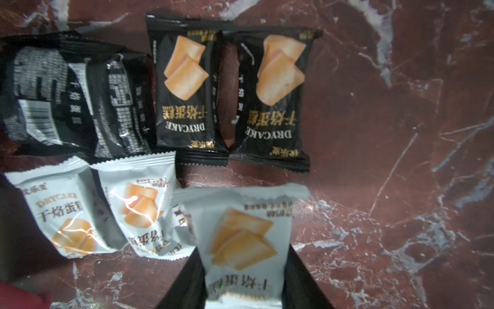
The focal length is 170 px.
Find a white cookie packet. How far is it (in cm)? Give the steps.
Location: (138, 179)
Edges: (132, 156), (155, 258)
Apparent size = sqrt((155 - 132)^2 + (258 - 156)^2) = 105 px
Actual size ≈ 7.4 cm
Depth = focal length * actual size / apparent size = 170 * 7.4 / 105 = 12.0 cm
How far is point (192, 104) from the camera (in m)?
0.10
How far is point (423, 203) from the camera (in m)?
0.12
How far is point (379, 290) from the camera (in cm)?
14.2
